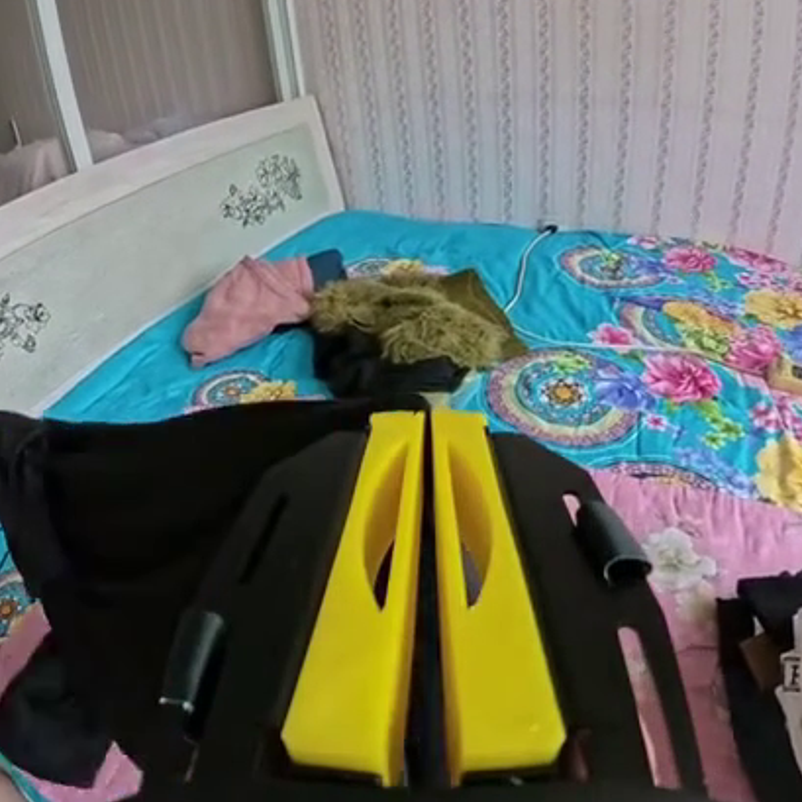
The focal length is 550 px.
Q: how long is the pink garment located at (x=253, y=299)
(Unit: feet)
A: 1.4 ft.
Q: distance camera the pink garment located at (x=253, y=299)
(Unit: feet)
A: 4.9 ft.
